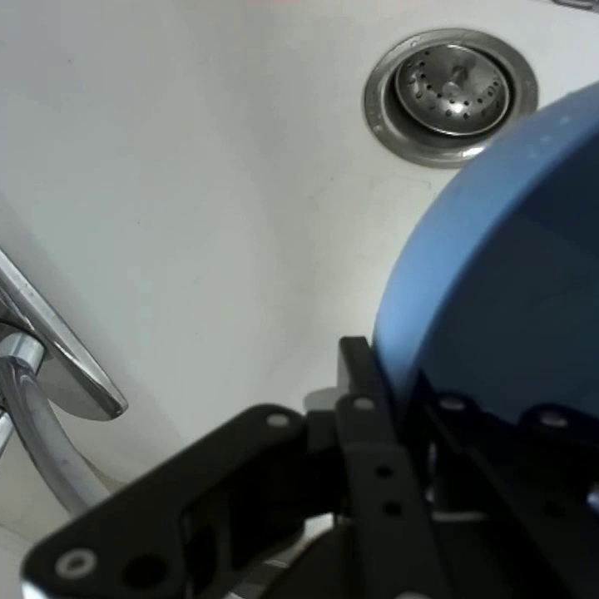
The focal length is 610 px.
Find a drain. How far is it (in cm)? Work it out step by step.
Pixel: (450, 88)
Edges: (381, 142), (507, 46)
Size in pixels = sqrt((507 - 381)^2 + (142 - 46)^2) = 158 px
True size: about 11.3 cm
Depth = focal length * true size / size in pixels = 610 * 11.3 / 158 = 43.6 cm
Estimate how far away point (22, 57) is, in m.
0.294
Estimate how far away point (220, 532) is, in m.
0.102
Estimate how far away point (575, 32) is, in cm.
35.8
